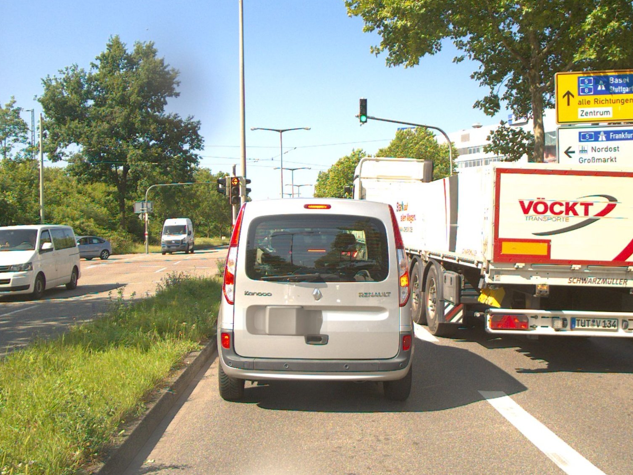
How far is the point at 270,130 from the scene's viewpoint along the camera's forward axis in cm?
6012

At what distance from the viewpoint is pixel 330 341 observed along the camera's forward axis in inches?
222

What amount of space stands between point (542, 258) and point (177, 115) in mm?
69681

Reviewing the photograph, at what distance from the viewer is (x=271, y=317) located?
5843 mm

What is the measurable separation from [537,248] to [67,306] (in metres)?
11.2

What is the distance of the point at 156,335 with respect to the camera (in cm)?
795

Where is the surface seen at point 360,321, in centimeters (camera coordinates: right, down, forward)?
(37, 67, 570)

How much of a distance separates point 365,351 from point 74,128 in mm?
67021

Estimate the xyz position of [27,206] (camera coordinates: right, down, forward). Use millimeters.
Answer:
(-22838, -2345, 52998)

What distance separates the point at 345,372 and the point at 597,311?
5023mm

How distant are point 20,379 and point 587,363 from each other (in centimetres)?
617

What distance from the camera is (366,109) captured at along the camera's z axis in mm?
24170

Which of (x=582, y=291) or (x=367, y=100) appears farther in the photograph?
(x=367, y=100)

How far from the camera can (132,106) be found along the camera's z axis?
68.0 m

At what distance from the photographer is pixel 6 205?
46.0 metres

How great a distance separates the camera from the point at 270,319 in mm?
5730

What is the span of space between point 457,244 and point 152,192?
207 feet

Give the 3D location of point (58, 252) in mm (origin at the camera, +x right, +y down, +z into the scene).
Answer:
(-7253, 398, 18922)

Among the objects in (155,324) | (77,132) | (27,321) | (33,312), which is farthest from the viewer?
(77,132)

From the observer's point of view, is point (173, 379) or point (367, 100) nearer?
point (173, 379)

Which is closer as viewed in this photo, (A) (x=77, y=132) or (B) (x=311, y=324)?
(B) (x=311, y=324)

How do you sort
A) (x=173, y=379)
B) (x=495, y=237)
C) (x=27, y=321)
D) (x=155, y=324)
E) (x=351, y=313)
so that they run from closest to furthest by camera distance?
(x=351, y=313), (x=173, y=379), (x=495, y=237), (x=155, y=324), (x=27, y=321)

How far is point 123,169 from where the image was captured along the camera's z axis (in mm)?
73361
